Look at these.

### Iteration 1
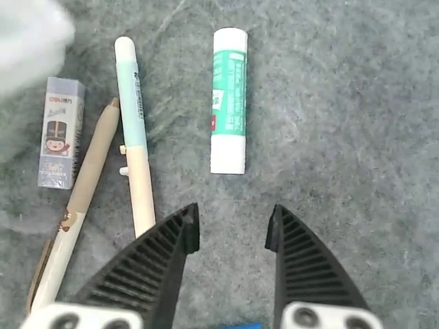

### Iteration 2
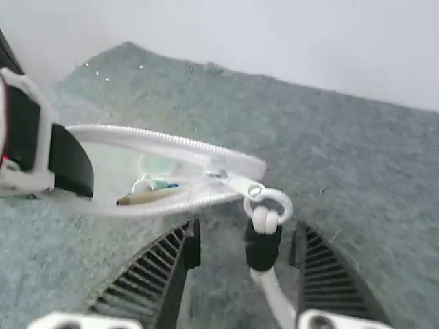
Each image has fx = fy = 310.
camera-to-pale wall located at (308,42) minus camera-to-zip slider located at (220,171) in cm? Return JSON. {"value_cm": 24.5}
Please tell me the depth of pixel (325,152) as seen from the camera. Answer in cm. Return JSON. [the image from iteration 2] {"value_cm": 34.5}
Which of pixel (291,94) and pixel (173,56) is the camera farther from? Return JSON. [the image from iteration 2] {"value": "pixel (173,56)"}
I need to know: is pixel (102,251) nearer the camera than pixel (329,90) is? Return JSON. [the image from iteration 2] {"value": true}
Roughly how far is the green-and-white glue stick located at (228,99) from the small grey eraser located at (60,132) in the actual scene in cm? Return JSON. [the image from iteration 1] {"value_cm": 9.4}
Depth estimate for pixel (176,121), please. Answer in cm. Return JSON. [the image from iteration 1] {"value_cm": 18.9}
